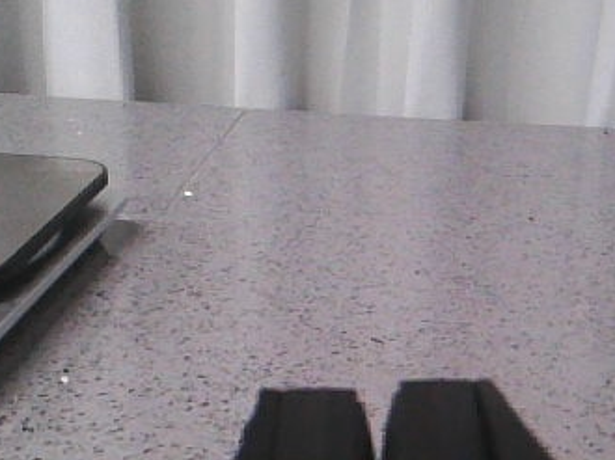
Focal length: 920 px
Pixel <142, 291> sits 16 in from the camera.
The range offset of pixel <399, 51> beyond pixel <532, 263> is 10 in.
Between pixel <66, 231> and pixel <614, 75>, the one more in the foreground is pixel <66, 231>.
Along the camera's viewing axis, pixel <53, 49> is 30 in out.
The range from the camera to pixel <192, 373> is 14 in.
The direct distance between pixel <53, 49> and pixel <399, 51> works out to 11 in.
